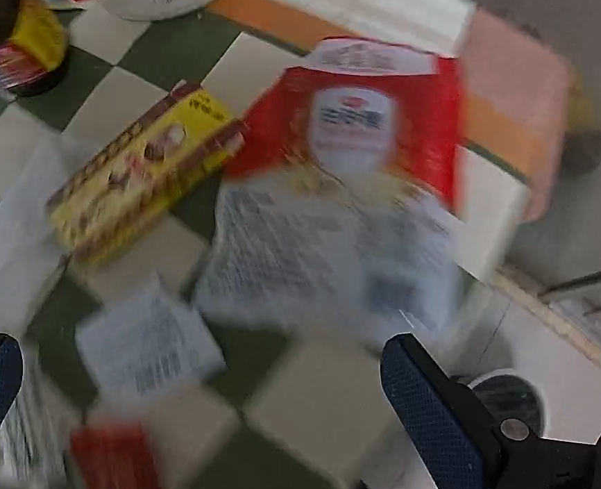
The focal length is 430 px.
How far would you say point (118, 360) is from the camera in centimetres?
24.7

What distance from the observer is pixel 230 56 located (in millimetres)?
288

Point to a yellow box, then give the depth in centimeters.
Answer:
(146,173), 25.4 centimeters

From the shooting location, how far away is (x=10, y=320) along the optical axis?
256 mm

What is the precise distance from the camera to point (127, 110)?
11.20 inches

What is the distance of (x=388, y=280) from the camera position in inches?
9.34

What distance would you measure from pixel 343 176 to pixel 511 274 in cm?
90.2

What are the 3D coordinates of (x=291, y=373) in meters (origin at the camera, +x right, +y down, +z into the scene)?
(-0.003, 0.074, 0.241)

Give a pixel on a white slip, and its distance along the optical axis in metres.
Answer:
(150, 347), 0.248 metres

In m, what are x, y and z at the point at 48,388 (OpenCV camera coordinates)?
(-0.166, 0.104, 0.245)

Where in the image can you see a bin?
(506, 403)

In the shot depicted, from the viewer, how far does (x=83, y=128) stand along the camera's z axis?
0.933 feet

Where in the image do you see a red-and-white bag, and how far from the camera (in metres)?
(351, 132), 0.260 metres

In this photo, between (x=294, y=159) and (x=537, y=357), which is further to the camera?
(x=537, y=357)

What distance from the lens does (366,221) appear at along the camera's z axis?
0.813ft

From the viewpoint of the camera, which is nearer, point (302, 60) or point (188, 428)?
point (188, 428)

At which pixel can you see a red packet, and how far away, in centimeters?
(115, 465), 23.2 centimeters

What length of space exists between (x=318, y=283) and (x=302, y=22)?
0.625 ft

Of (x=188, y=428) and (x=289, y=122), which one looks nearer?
(x=188, y=428)

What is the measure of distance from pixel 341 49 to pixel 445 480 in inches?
10.72

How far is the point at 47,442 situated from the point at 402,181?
290 mm

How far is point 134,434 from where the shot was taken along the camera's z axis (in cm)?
23.7
